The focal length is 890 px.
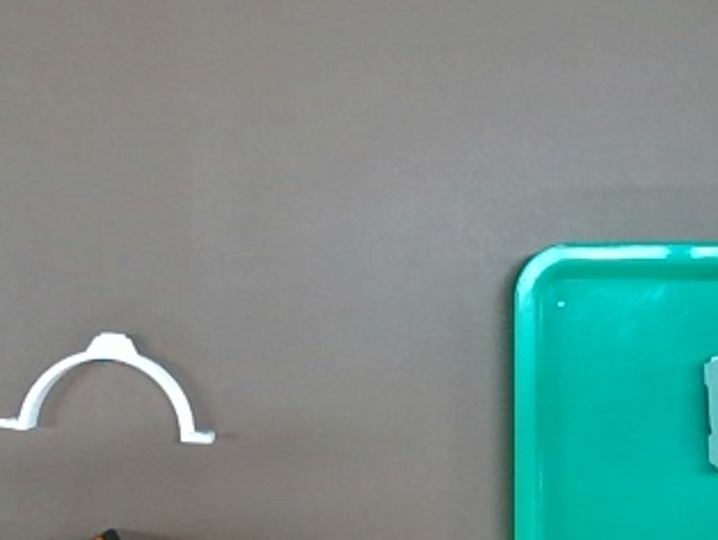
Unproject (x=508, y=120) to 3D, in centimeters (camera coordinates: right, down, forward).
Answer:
(10.6, -10.5, 64.0)

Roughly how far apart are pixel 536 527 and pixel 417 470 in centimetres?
9.2

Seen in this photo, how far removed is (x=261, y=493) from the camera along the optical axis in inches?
24.66

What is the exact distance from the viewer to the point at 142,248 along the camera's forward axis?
2.087 ft

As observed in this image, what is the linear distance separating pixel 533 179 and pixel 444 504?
24.1 centimetres

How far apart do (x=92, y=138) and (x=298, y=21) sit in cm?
16.9

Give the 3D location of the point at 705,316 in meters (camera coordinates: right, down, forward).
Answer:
(0.247, 0.034, 0.633)

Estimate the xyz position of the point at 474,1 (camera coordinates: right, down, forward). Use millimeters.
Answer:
(82, -189, 645)

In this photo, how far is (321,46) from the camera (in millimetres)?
643

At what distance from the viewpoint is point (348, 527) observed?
0.625m

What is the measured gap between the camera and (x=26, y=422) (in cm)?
61.4

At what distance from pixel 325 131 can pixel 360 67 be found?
0.052 metres

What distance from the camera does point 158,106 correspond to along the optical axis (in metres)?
0.642

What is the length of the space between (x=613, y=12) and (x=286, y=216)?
0.273 metres

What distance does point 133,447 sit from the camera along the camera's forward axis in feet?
2.061

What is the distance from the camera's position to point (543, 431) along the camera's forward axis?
0.627 metres

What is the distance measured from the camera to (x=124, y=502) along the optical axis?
2.054 ft

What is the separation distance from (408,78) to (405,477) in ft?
0.931
